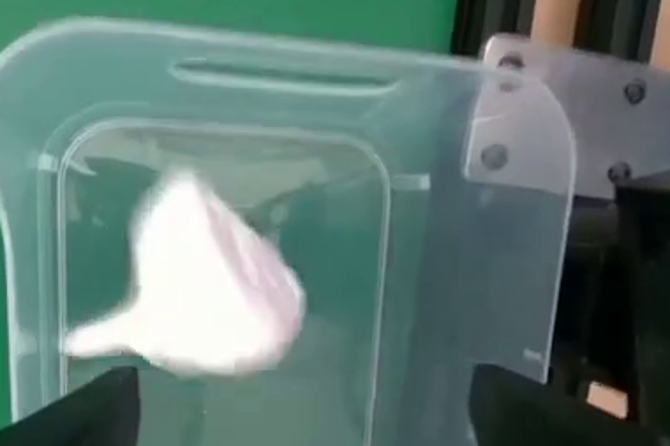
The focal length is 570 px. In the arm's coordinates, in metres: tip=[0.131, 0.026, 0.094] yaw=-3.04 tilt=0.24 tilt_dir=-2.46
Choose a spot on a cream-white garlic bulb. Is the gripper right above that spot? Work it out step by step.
Cream-white garlic bulb: at (210, 284)
Where the gripper would land: (257, 310)
Gap right in the picture ≈ -0.012 m
Gap up in the picture ≈ 0.007 m
Picture right, in the arm's axes = (cos(yaw), sin(yaw)) = (cos(-3.04), sin(-3.04)) = (-0.995, -0.101)
Picture up, in the arm's axes = (-sin(yaw), cos(yaw)) = (0.101, -0.995)
Move = gap right × picture right + gap up × picture up = -0.012 × (-0.995, -0.101) + 0.007 × (0.101, -0.995) = (0.013, -0.006) m
Target = tip + move = (0.131, 0.026) + (0.013, -0.006) = (0.144, 0.020) m
Distance to move = √(0.013² + (-0.006)²) = 0.014 m
Lined up (within 0.02 m)? 0.014 < 0.02, so yes
